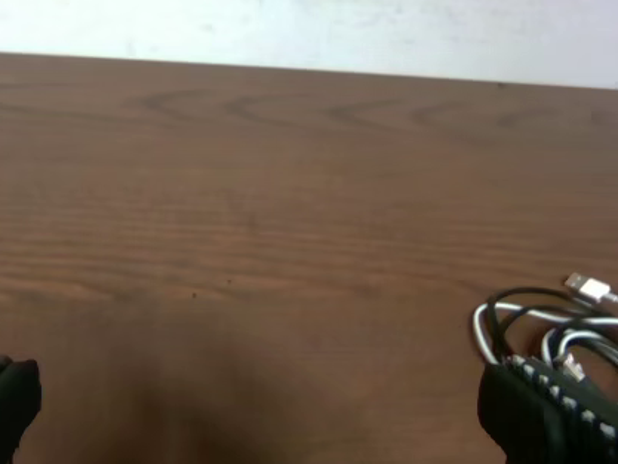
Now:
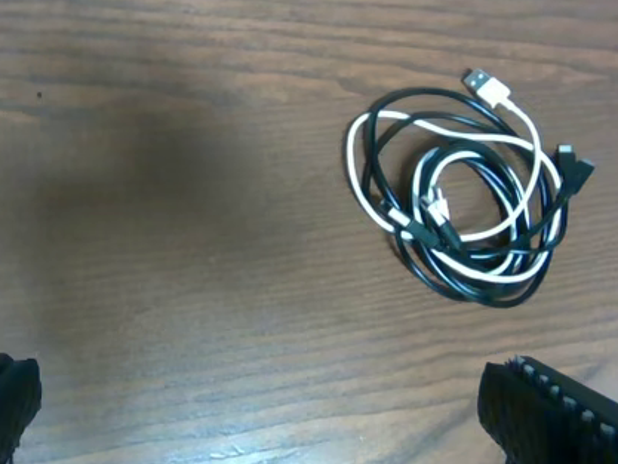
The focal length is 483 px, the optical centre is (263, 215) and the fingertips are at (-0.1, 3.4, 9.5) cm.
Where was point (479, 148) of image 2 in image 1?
[596, 328]
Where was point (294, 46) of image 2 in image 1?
[415, 258]
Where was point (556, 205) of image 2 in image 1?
out of view
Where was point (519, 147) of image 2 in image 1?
out of view
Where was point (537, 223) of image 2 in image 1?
out of view
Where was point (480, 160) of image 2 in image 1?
[601, 340]
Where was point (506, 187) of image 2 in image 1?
out of view
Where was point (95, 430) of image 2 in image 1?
out of view
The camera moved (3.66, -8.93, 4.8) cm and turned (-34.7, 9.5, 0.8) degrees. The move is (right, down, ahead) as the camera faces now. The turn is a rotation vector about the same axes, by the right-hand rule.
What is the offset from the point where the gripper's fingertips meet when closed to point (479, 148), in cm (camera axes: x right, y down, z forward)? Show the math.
In image 1: (596, 328)
Lens distortion: small
Corrected for the turn = (596, 328) rotated by (34.7, -9.5, -0.8) degrees = (500, 23)
Shift in y = 23 - 148 = -125 px
Pixels from centre = 23 - 215 = -192 px
Depth = (focal length * move down - pixels from centre * move ahead) / shift = (483 * (-8.93) - (-192) * 4.8) / (-125) = (-4313.19 - (-921.6)) / (-125) = -3391.59 / (-125) = 27.1 cm
Right of the camera = (x - centre x) * depth / focal length = (479 - 263) * 27.1 / 483 = 12.1 cm
Down from the camera = (y - centre y) * depth / focal length = (148 - 215) * 27.1 / 483 = -3.8 cm
Offset = (right, down, depth) - fingertips = (12.1, -3.8, 27.1) - (-0.1, 3.4, 9.5) = (12.2, -7.2, 17.6) cm
If I closed now, would that point be between the fingertips? no
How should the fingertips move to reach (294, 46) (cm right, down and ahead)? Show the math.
In image 1: (415, 258)
Lens distortion: small
Corrected for the turn = (415, 258) rotated by (34.7, -9.5, -0.8) degrees = (342, -57)
Shift in y = -57 - 46 = -103 px
Pixels from centre = -57 - 215 = -272 px
Depth = (focal length * move down - pixels from centre * move ahead) / shift = (483 * (-8.93) - (-272) * 4.8) / (-103) = (-4313.19 - (-1305.6)) / (-103) = -3007.59 / (-103) = 29.2 cm
Right of the camera = (x - centre x) * depth / focal length = (294 - 263) * 29.2 / 483 = 1.9 cm
Down from the camera = (y - centre y) * depth / focal length = (46 - 215) * 29.2 / 483 = -10.2 cm
Offset = (right, down, depth) - fingertips = (1.9, -10.2, 29.2) - (-0.1, 3.4, 9.5) = (2.0, -13.6, 19.7) cm
If I closed now, would that point be between the fingertips? no
